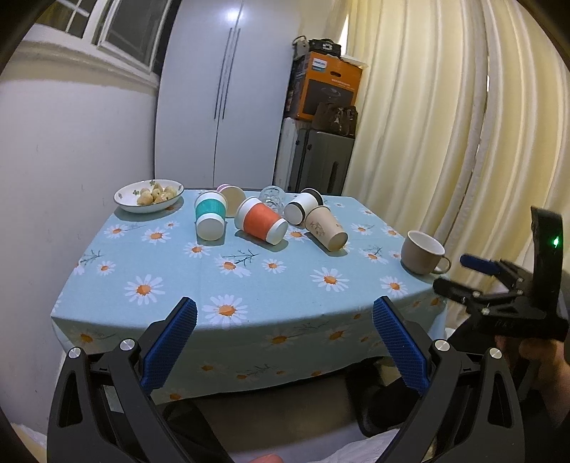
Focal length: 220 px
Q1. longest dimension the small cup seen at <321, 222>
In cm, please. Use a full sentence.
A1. In the real world, the longest dimension of the small cup seen at <321, 222> is about 10.4 centimeters.

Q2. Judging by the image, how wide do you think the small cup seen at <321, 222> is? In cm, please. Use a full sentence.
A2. The small cup seen at <321, 222> measures 5.6 centimeters across.

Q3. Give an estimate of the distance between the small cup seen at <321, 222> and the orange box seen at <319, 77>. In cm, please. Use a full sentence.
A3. As the crow flies, the small cup seen at <321, 222> to the orange box seen at <319, 77> is 134.9 centimeters.

